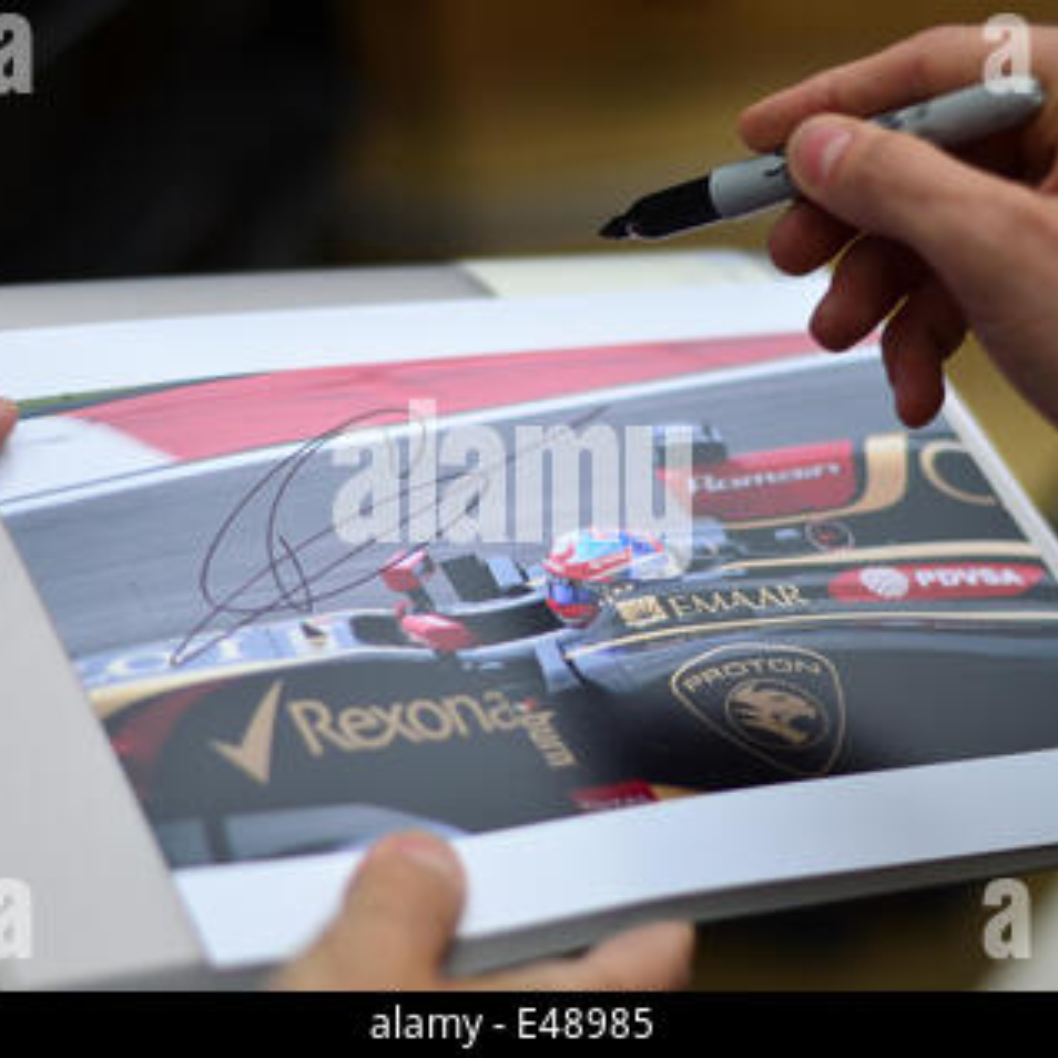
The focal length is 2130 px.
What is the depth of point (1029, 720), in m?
0.59
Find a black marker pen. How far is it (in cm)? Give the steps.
Position in the image: (776, 177)
Opposite edges: (603, 234), (1039, 88)
Size in the image = √((1039 − 603)² + (234 − 88)²) = 460 px
True size ≈ 13.2 cm
Depth = focal length × true size ÷ size in the image = 2130 × 13.2 ÷ 460 = 61.1 cm
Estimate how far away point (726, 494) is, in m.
0.64
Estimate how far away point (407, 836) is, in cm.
52.0
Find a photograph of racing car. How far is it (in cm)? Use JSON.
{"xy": [580, 640], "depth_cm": 58.4}
